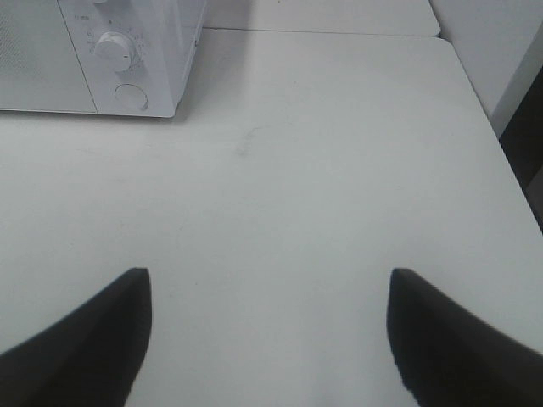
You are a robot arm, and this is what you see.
the surface at (449,48) to the surface at (292,116) straight line (centimeters) = 30.0
the surface at (222,215) camera distance (centimeters) = 44.1
closest to lens, the surface at (342,362) or the surface at (449,48) = surface at (342,362)
